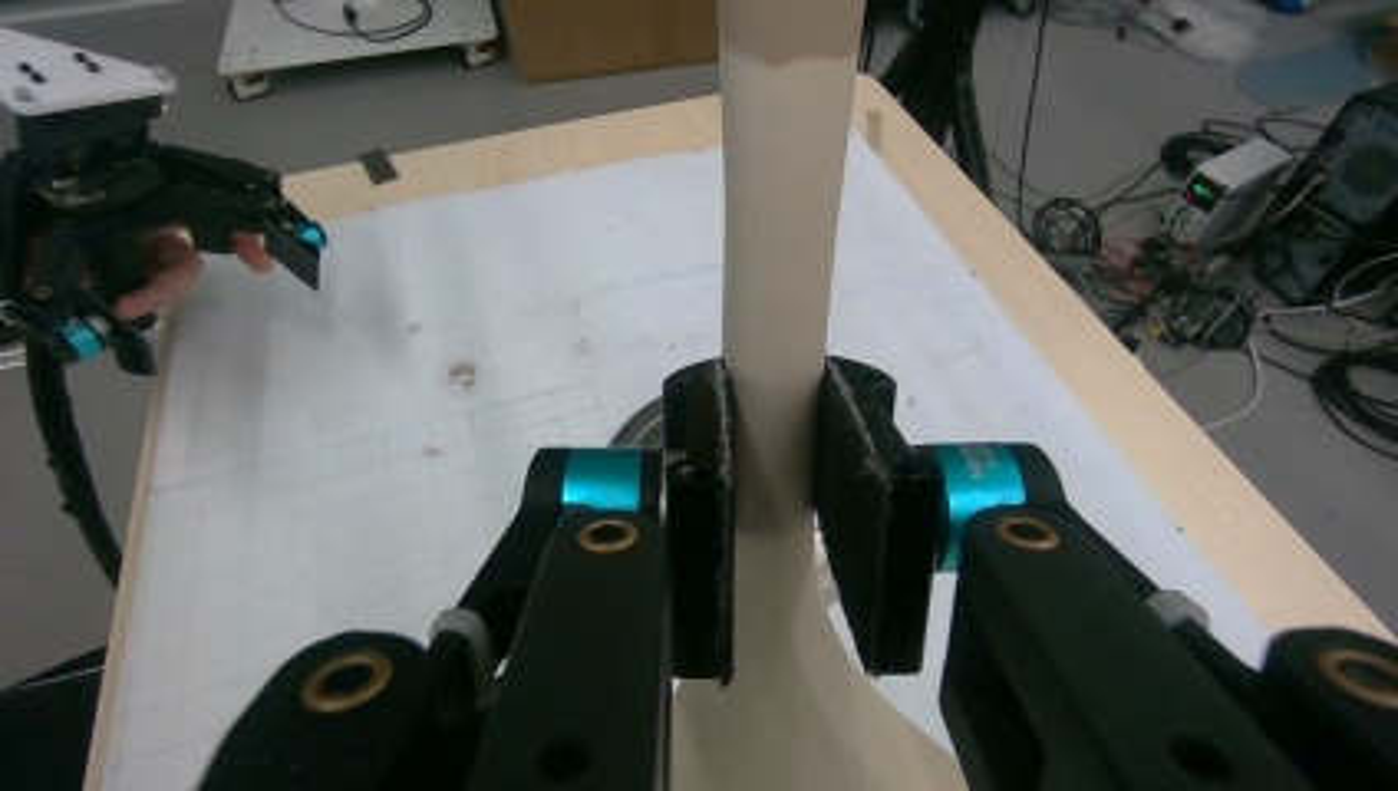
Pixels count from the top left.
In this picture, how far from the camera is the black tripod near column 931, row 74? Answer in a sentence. Measured from the camera, the black tripod near column 931, row 74 is 135.0 cm away.
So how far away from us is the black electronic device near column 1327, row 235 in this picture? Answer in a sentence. From where the picture was taken, the black electronic device near column 1327, row 235 is about 130.9 cm away.
